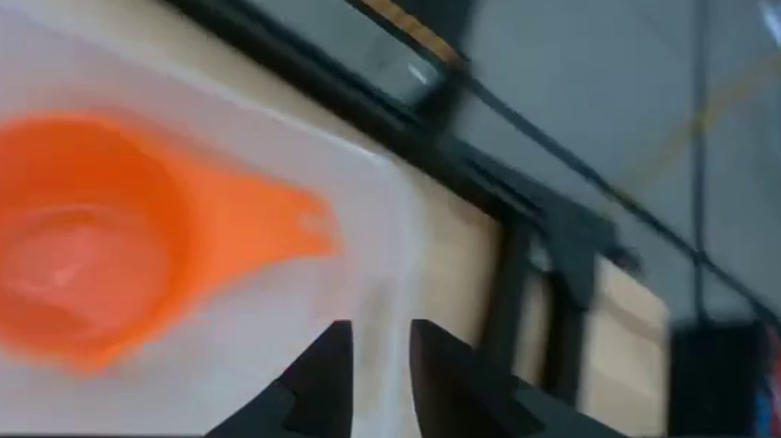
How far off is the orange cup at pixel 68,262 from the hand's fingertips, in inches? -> 6.0
